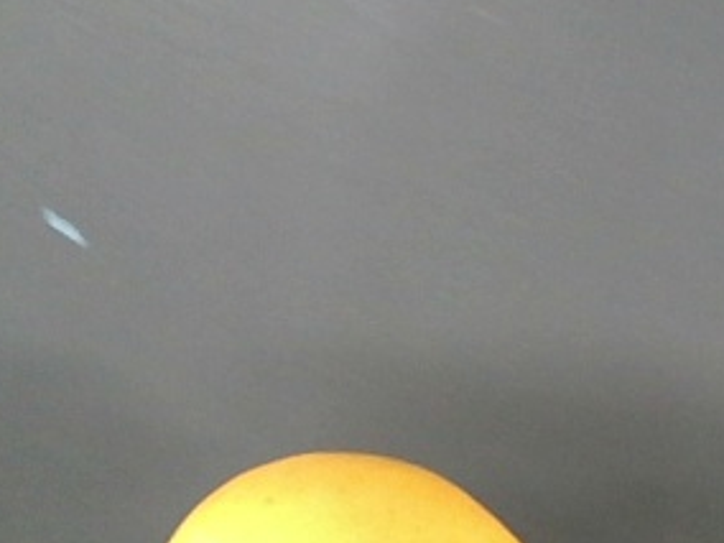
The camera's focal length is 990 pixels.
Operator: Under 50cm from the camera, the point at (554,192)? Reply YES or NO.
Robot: YES
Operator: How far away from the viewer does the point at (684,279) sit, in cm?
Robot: approx. 26.8cm
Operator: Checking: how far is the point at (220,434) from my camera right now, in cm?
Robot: approx. 28.4cm
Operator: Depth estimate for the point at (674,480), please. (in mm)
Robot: approx. 274mm
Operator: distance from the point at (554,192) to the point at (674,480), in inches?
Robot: approx. 3.5in
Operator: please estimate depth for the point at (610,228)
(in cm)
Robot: approx. 26.8cm
